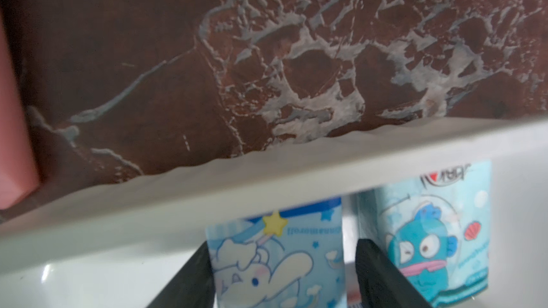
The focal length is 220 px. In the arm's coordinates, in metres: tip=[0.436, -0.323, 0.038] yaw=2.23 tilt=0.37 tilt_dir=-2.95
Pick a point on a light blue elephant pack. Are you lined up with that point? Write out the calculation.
Light blue elephant pack: at (272, 281)
Spot straight below the gripper: (287, 248)
Error right in the image: about -0.009 m
Error up in the image: about 0.002 m
Image right, in the arm's axes = (cos(yaw), sin(yaw)) = (cos(2.23), sin(2.23)) = (-0.612, 0.790)
Image up, in the arm's axes = (-sin(yaw), cos(yaw)) = (-0.790, -0.612)
Move = error right * image right + error up * image up = -0.009 * (-0.612, 0.790) + 0.002 * (-0.790, -0.612) = (0.004, -0.008) m
Target = tip + move = (0.436, -0.323) + (0.004, -0.008) = (0.440, -0.331) m
Distance to move = sqrt(0.004^2 + (-0.008)^2) = 0.009 m
Lined up (within 0.02 m)? 0.009 < 0.02, so yes
